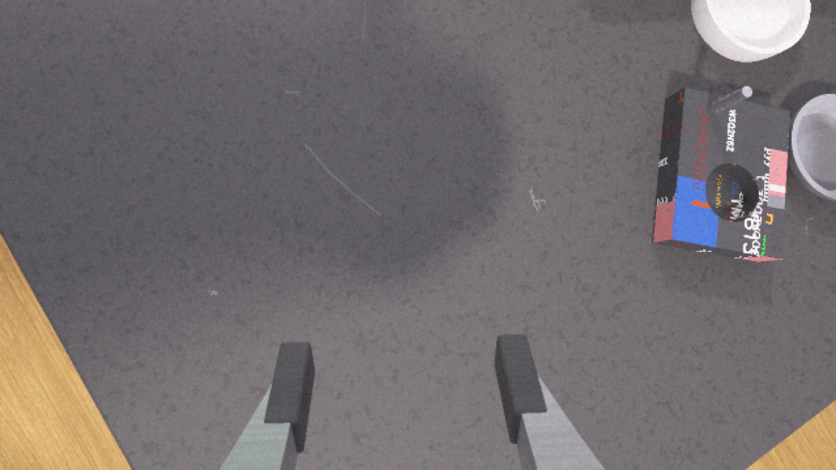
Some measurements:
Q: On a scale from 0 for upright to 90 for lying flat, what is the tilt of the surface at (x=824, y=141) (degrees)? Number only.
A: 90
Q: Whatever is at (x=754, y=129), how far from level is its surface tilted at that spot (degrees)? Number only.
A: 0
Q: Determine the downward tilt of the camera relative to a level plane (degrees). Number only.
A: 79
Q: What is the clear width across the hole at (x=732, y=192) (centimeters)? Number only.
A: 2.6
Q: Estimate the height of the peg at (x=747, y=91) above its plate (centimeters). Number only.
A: 2.1
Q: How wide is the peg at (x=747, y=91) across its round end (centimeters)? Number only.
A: 0.4
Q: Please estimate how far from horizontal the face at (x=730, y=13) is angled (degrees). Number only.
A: 0
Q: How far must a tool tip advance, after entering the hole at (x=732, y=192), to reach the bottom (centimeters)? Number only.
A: 1.0
